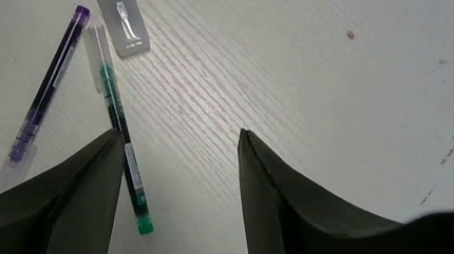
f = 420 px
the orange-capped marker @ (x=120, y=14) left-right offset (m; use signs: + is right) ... -0.048
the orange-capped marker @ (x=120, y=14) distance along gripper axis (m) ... 0.141
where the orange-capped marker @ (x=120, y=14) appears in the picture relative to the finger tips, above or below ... above
